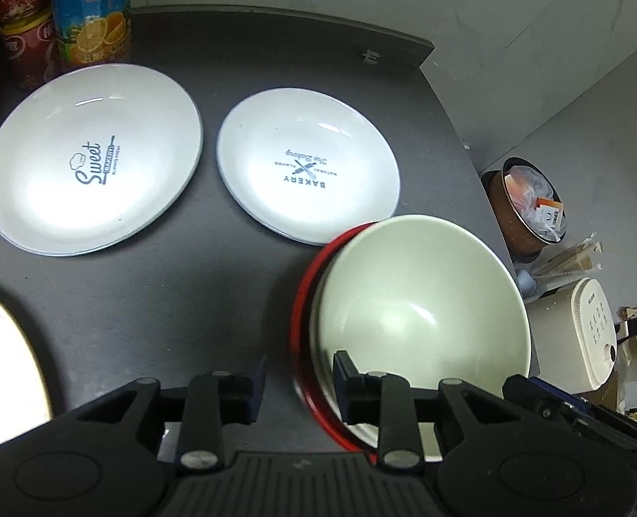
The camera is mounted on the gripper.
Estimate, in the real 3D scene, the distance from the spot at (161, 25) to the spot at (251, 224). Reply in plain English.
Straight-line distance, the spot at (161, 25) to the spot at (251, 224): 26.8 cm.
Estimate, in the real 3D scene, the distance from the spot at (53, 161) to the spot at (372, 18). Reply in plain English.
Straight-line distance, the spot at (53, 161) to the spot at (372, 18): 41.9 cm.
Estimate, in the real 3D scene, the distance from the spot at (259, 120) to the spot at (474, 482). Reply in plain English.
Straight-line distance, the spot at (259, 120) to the spot at (474, 482): 31.8 cm.
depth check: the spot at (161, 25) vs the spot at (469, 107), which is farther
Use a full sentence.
Out of the spot at (161, 25) and the spot at (469, 107), the one further from the camera is the spot at (469, 107).
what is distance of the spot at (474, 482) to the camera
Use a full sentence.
The camera is separated from the spot at (474, 482) by 4.9 cm.
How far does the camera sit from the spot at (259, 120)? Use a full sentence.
From the lens, the spot at (259, 120) is about 30.4 cm away.
